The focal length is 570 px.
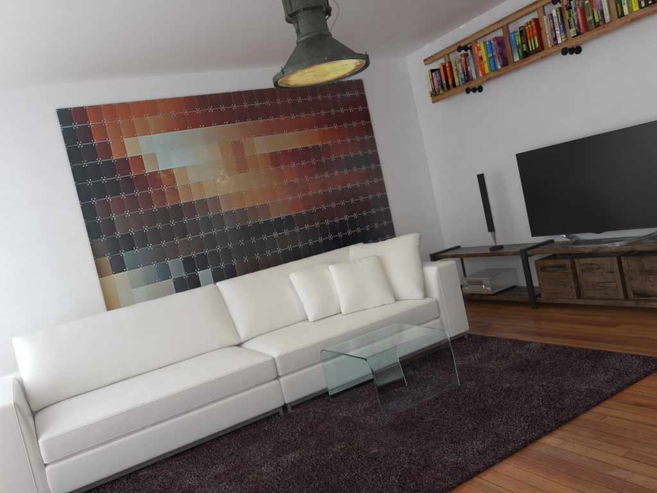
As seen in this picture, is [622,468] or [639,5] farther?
[639,5]

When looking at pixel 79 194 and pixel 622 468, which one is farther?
pixel 79 194

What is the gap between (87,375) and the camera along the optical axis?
341cm

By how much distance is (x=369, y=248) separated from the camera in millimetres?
4410

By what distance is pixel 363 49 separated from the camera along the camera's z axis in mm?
5169

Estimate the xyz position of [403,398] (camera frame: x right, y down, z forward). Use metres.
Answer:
(0.41, 0.82, 3.07)

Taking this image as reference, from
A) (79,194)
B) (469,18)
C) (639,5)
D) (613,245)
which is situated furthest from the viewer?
(469,18)

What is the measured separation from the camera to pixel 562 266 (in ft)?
14.3

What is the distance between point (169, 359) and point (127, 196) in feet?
4.81

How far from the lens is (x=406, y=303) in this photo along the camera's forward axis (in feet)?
13.2

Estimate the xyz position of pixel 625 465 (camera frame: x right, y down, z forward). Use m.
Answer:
(1.11, 0.82, 2.14)

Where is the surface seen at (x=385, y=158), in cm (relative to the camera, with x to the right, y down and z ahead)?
(56, -87, 566)

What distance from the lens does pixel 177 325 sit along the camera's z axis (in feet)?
12.3

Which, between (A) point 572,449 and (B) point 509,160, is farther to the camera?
(B) point 509,160

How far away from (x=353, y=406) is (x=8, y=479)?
1.79 m

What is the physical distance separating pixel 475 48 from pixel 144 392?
148 inches

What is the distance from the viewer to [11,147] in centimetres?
406

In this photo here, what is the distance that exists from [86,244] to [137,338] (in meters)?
1.08

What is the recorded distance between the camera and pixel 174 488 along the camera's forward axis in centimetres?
276

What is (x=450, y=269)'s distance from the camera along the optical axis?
4.12 metres

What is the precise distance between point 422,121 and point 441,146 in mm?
369

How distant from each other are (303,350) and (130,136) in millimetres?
2251

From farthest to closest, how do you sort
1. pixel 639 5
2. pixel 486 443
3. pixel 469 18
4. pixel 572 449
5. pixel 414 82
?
pixel 414 82
pixel 469 18
pixel 639 5
pixel 486 443
pixel 572 449
